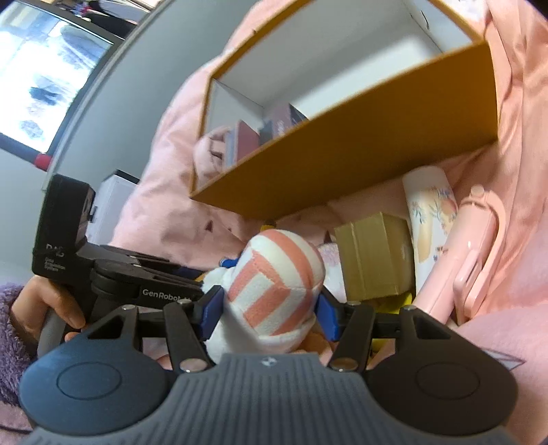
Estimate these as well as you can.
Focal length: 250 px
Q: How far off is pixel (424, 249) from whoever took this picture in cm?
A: Estimated at 17.4 centimetres.
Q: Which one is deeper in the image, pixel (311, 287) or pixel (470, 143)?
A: Looks like pixel (470, 143).
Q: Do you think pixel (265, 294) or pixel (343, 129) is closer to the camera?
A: Should be pixel (265, 294).
